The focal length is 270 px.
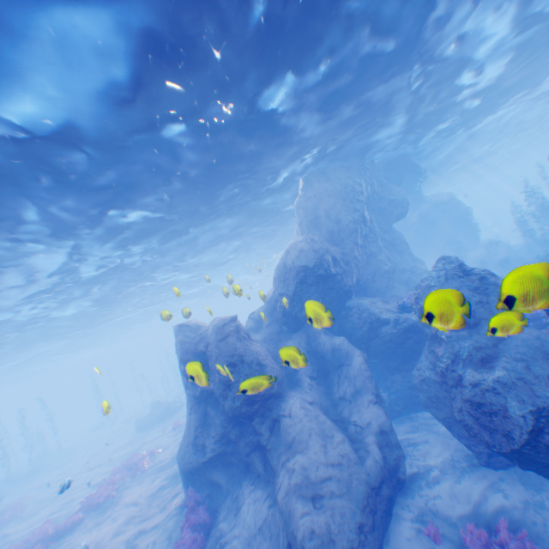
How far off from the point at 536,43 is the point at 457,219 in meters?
18.5

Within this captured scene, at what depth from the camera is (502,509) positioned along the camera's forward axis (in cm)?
728

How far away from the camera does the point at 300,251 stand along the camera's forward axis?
41.3 feet

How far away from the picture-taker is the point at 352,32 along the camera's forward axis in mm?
8547

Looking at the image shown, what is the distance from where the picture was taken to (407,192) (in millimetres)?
26203

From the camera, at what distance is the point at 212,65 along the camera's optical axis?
25.1 ft

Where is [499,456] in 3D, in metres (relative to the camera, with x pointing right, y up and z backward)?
(6.58, -5.32, -8.02)

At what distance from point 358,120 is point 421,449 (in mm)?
14552

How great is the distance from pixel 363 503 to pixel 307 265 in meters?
8.25

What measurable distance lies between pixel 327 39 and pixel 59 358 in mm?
58592

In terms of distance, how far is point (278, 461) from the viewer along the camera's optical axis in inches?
338

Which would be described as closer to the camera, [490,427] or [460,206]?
[490,427]

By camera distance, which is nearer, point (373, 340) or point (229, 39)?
point (229, 39)

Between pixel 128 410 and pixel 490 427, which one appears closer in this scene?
pixel 490 427

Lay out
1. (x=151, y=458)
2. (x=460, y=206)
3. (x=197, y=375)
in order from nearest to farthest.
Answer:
(x=197, y=375), (x=151, y=458), (x=460, y=206)

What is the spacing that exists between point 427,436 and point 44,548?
57.4ft

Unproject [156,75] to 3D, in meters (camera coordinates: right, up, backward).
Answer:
(-3.13, 5.26, -7.27)

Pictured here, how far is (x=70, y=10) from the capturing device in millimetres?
5344

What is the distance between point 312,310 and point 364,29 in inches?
369

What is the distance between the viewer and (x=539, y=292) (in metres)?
3.01

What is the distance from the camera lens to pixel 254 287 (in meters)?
69.4

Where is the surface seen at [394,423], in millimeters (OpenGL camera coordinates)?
(5296, -6587, -12148)

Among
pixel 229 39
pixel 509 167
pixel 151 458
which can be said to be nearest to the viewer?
pixel 229 39
